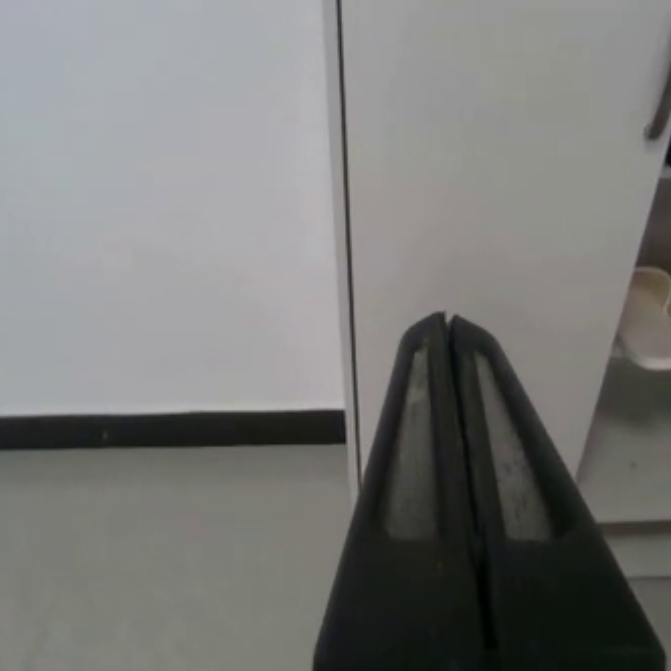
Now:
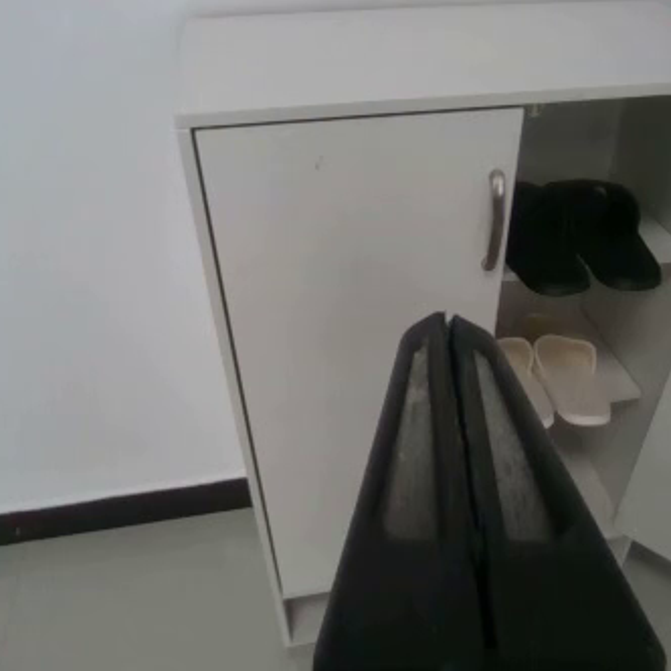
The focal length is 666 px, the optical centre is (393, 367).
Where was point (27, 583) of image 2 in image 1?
[109, 487]
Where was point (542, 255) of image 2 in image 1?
out of view
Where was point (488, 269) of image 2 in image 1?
[650, 139]
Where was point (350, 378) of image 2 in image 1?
[475, 261]
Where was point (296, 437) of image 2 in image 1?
hidden
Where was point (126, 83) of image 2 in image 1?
out of view
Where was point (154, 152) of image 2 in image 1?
[285, 23]
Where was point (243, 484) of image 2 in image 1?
[341, 416]
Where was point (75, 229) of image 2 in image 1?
[196, 105]
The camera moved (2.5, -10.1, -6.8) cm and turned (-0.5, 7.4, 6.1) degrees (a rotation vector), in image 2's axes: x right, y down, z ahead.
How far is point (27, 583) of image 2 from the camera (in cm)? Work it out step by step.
Same point in image 1: (109, 487)
Lens distortion: small
Without the rotation = (109, 487) rotated by (0.5, -7.4, -6.1) degrees = (17, 525)
Parallax in y = 525 - 583 = -58 px
Pixels from centre = 525 - 367 = 158 px
Depth = (focal length · move down - pixels from centre · move ahead) / parallax = (666 · (-10.1) - 158 · (-6.8)) / (-58) = (-6726.6 - (-1074.4)) / (-58) = -5652.2 / (-58) = 97.5 cm
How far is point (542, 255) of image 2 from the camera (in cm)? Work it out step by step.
Same point in image 1: out of view, so can't triangulate
Estimated depth ≈ 65.5 cm
